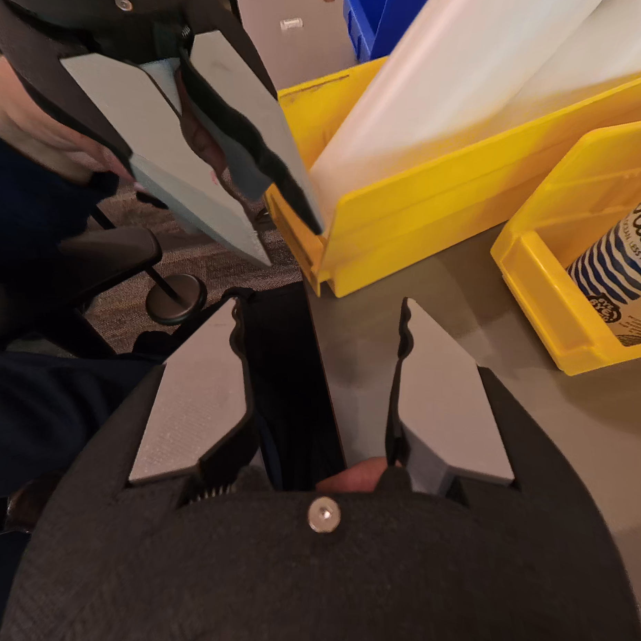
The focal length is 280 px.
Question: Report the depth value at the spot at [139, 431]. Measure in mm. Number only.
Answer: 68

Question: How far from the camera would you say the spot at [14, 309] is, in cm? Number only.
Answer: 30.9

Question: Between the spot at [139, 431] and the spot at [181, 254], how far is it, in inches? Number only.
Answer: 54.6

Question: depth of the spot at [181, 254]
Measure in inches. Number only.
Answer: 50.3

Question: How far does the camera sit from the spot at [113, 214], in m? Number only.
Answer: 1.436

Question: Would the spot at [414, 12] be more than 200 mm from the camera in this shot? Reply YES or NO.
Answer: YES

